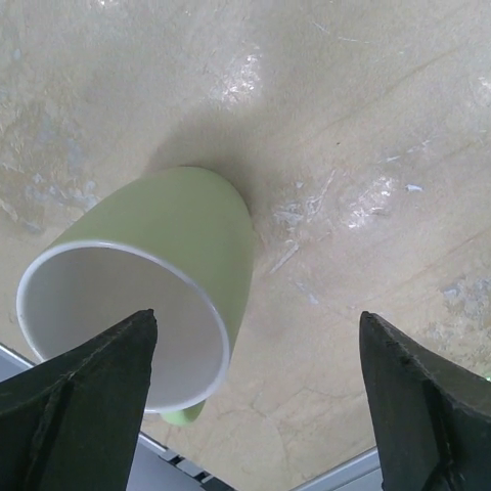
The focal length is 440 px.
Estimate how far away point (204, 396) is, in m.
0.17
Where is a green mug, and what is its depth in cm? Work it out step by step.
Position in the image: (154, 253)
Endpoints: (62, 234), (240, 321)
Apparent size = √((240 − 62)² + (321 − 234)²) = 198 px
True size ≈ 6.9 cm
Depth = focal length × true size ÷ apparent size = 440 × 6.9 ÷ 198 = 15.3 cm
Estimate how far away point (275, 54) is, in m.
0.20
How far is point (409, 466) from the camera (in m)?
0.09
